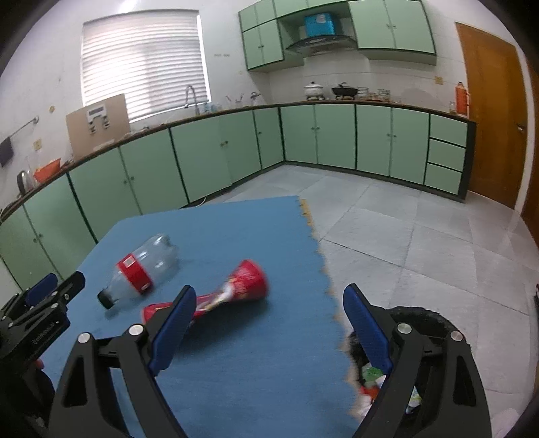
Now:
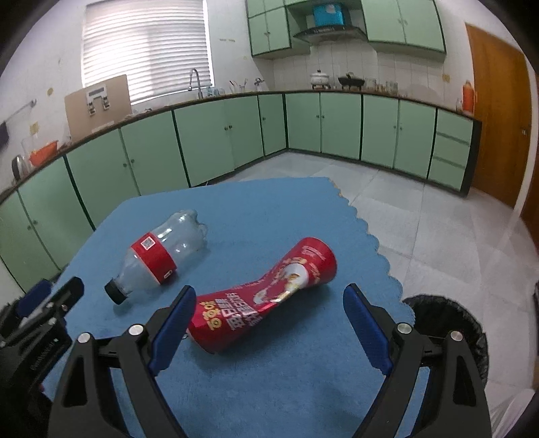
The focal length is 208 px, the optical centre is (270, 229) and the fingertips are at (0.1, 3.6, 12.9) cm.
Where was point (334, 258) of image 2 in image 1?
[264, 277]
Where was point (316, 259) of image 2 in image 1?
[245, 279]
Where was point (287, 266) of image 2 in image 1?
[224, 283]
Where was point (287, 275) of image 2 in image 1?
[218, 291]
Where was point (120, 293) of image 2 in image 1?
[108, 301]
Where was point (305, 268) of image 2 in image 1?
[232, 286]
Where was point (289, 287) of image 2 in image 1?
[214, 301]
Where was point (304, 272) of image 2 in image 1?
[230, 289]
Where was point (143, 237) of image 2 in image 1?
[126, 257]
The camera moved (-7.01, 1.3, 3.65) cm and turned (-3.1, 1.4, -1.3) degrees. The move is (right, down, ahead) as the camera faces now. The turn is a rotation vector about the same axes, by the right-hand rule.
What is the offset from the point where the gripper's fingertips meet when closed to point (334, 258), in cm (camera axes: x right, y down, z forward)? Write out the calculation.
Match in image 1: (264, 277)
Lens distortion: small
With the camera's turn undone = (264, 277) rotated by (3.1, -1.4, 1.3) degrees = (258, 265)
Disparity in x = 258 − 334 = -76 px
Pixels from centre = 258 − 270 = -12 px
Depth = (focal length × move right − pixels from centre × move ahead) ÷ disparity = (208 × (-7.01) − (-12) × 3.65) ÷ (-76) = (-1458.08 − (-43.8)) ÷ (-76) = -1414.28 ÷ (-76) = 18.6 cm
Right of the camera ≈ 6.0 cm
Down from the camera ≈ 2.8 cm
From the fingertips = (right, down, depth) − fingertips = (6.0, 2.8, 18.6) − (0.1, 3.6, 12.9) = (5.9, -0.8, 5.7) cm
Would the fingertips close on that exact spot? no
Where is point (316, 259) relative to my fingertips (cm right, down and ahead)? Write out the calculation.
Match in image 1: (245, 279)
Lens distortion: small
With the camera's turn undone = (245, 279) rotated by (3.1, -1.4, 1.3) degrees = (239, 267)
Disparity in x = 239 − 316 = -77 px
Pixels from centre = 239 − 270 = -31 px
Depth = (focal length × move right − pixels from centre × move ahead) ÷ disparity = (208 × (-7.01) − (-31) × 3.65) ÷ (-77) = (-1458.08 − (-113.15)) ÷ (-77) = -1344.93 ÷ (-77) = 17.5 cm
Right of the camera ≈ 4.0 cm
Down from the camera ≈ 2.7 cm
From the fingertips = (right, down, depth) − fingertips = (4.0, 2.7, 17.5) − (0.1, 3.6, 12.9) = (3.9, -0.9, 4.6) cm
Would the fingertips close on that exact spot? no
